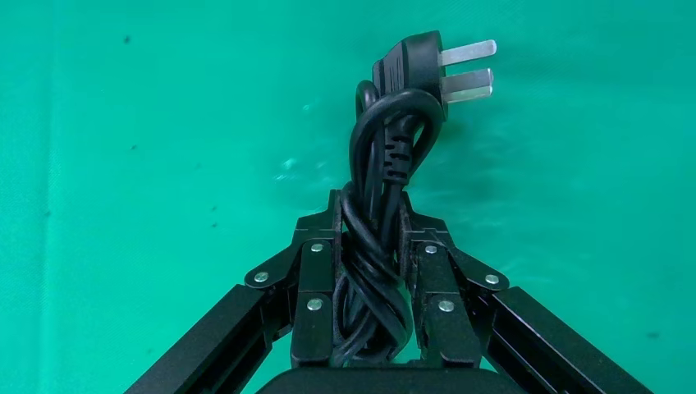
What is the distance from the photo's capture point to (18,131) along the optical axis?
0.23 meters

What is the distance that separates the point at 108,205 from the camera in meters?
0.23

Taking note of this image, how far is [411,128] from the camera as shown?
138 mm

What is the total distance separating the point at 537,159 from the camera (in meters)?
0.20

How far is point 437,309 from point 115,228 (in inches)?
8.88

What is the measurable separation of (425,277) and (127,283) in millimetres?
218

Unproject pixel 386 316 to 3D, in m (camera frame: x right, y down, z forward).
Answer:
(0.015, 0.046, 0.141)

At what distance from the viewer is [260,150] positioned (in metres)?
0.22

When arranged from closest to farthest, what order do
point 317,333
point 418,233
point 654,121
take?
1. point 317,333
2. point 418,233
3. point 654,121

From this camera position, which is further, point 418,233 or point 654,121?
point 654,121

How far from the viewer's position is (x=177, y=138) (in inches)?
8.71

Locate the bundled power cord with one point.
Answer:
(385, 156)

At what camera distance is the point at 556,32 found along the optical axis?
194mm

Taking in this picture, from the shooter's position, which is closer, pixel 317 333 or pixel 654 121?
pixel 317 333

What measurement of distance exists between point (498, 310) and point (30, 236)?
0.29 meters

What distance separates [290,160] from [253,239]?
55 millimetres

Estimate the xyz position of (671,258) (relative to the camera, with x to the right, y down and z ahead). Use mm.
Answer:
(186, 33, 204)

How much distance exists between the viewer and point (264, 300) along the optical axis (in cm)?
10.1
